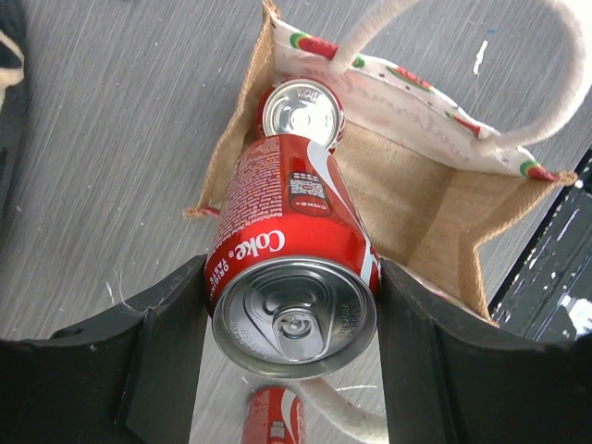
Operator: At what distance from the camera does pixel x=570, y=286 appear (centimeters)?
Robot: The camera is 39.8cm from pixel x=570, y=286.
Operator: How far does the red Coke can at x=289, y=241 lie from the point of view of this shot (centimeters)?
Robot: Around 11.0cm.
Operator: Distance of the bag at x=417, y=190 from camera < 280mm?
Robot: no
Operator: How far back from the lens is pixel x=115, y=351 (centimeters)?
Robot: It's 6.7cm away.
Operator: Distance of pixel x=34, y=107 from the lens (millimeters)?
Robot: Close to 346mm.
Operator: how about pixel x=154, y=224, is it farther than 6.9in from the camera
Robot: yes
